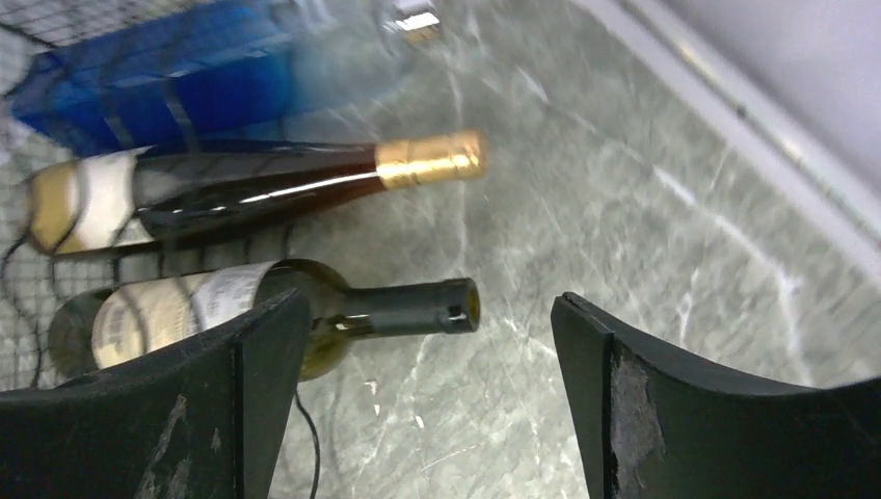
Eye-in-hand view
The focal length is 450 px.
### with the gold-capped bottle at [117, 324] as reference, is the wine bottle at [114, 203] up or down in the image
up

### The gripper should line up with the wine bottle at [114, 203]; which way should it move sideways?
left

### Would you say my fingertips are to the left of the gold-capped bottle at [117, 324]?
no

